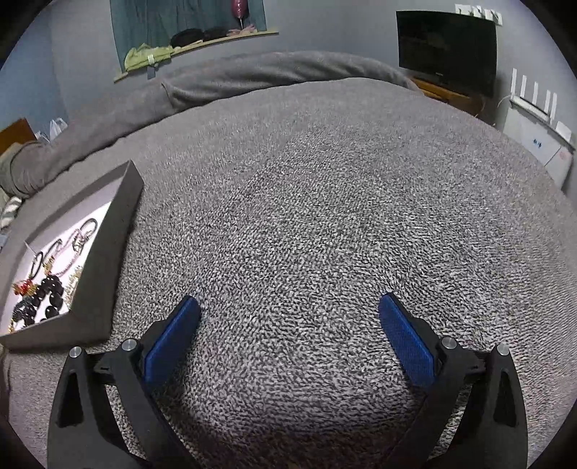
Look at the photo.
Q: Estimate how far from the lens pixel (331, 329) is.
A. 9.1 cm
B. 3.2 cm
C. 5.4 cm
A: A
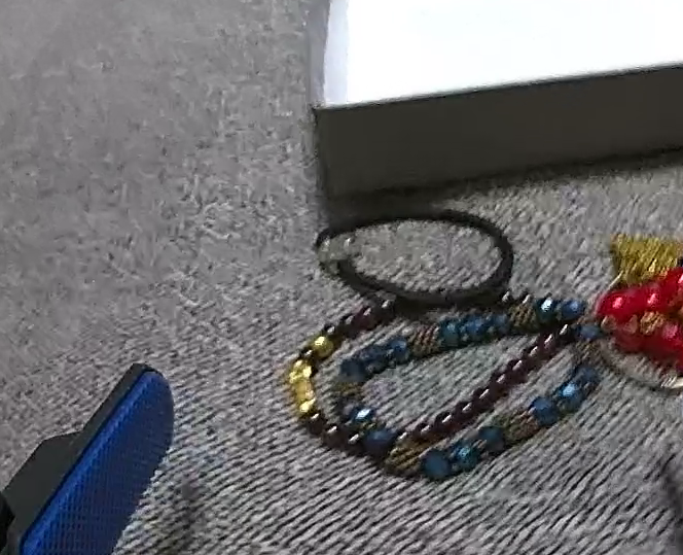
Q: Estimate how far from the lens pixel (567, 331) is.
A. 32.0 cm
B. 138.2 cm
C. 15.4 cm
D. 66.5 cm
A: C
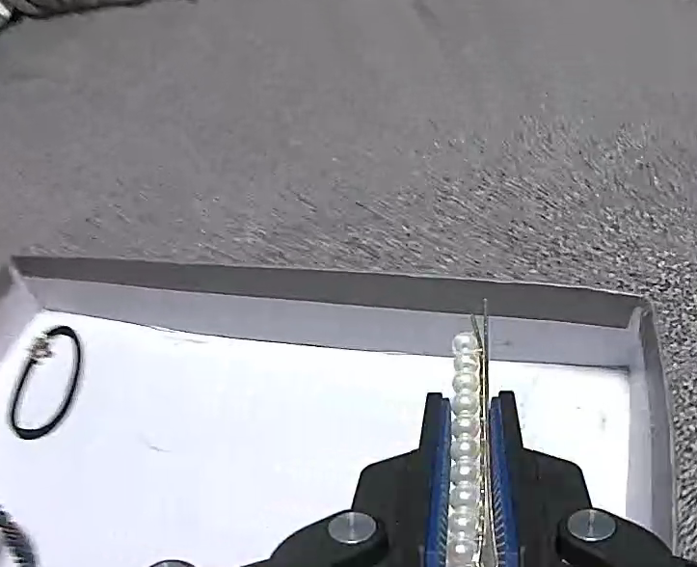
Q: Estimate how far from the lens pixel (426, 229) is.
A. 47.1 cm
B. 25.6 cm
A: B
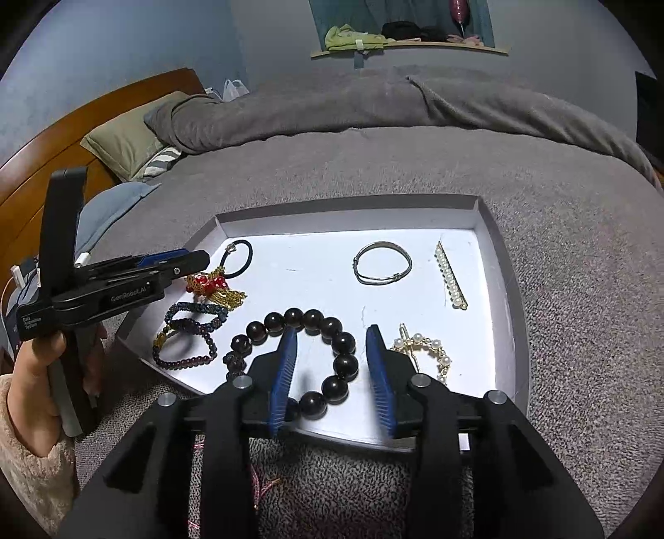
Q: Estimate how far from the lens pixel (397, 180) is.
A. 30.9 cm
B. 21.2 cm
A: A
